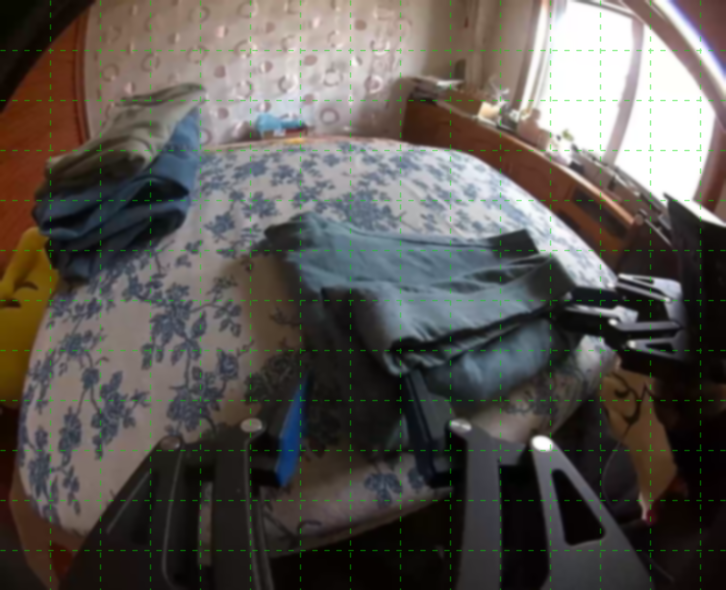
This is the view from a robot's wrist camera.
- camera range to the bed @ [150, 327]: 150 mm
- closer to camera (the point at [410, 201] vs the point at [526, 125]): the point at [410, 201]
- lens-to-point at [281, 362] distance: 150 mm
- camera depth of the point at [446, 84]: 1542 mm
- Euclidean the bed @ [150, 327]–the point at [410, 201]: 283 mm
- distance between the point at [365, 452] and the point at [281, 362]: 67 mm
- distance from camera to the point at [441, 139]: 1712 mm
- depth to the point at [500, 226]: 301 mm
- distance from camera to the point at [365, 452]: 121 mm
